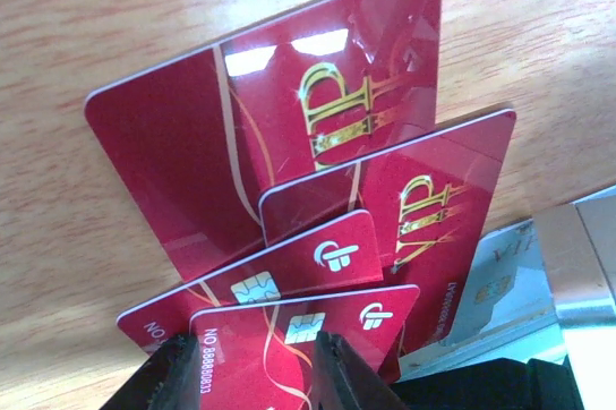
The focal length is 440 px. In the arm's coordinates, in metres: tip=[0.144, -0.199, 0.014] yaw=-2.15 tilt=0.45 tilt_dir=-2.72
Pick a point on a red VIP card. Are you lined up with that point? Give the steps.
Red VIP card: at (326, 84)
Spot straight below the gripper: (249, 340)
Gap right in the image ≈ 0.014 m
Gap up in the image ≈ 0.057 m
Image right, in the arm's axes = (cos(yaw), sin(yaw)) = (cos(-2.15), sin(-2.15)) = (-0.547, -0.837)
Image up, in the arm's axes = (-sin(yaw), cos(yaw)) = (0.837, -0.547)
Move = gap right * image right + gap up * image up = 0.014 * (-0.547, -0.837) + 0.057 * (0.837, -0.547) = (0.040, -0.043) m
Target = tip + move = (0.144, -0.199) + (0.040, -0.043) = (0.184, -0.242) m
Distance to move = sqrt(0.040^2 + (-0.043)^2) = 0.059 m
Lined up (within 0.02 m)? 0.059 >= 0.02, so no
